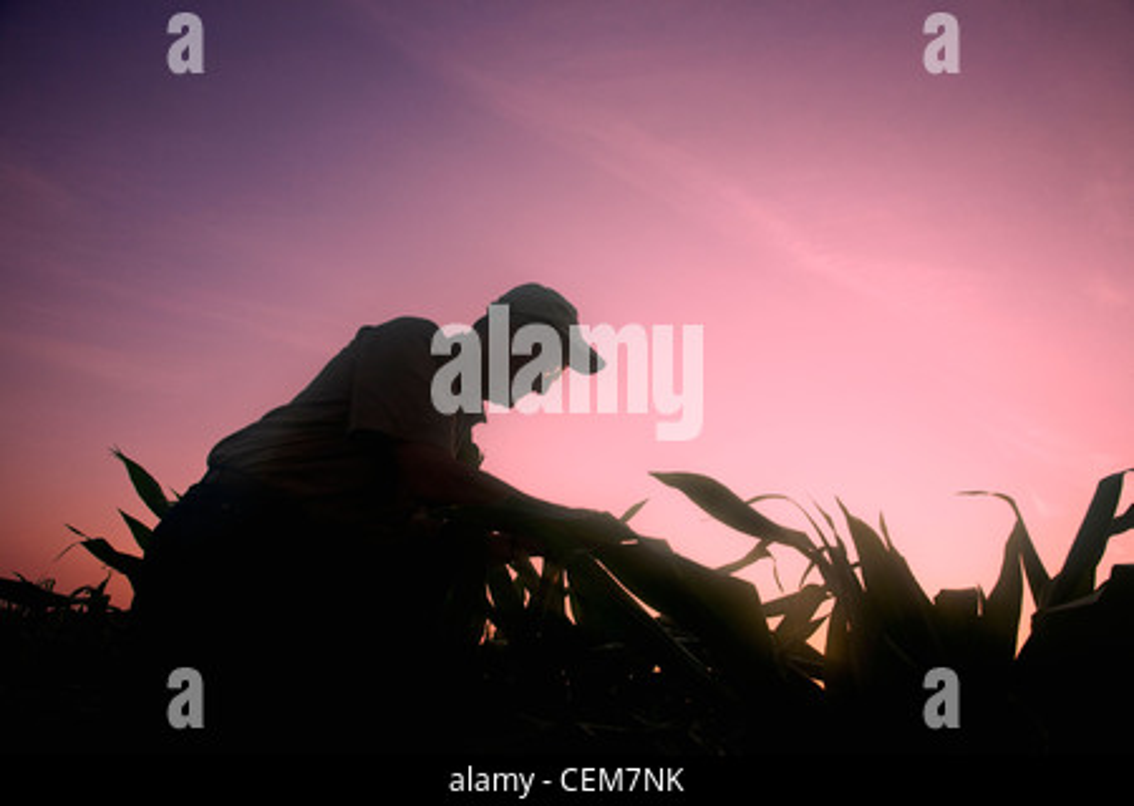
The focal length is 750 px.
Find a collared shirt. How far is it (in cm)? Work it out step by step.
Location: (351, 414)
Endpoints: (260, 482), (447, 358)
Apparent size = sqrt((447 - 260)^2 + (482 - 358)^2) = 224 px
Physical size: about 46.5 cm
Distance = focal length * physical size / apparent size = 750 * 46.5 / 224 = 155.7 cm
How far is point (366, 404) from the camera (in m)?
1.532
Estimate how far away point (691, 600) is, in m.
0.909
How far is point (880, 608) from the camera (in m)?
0.896
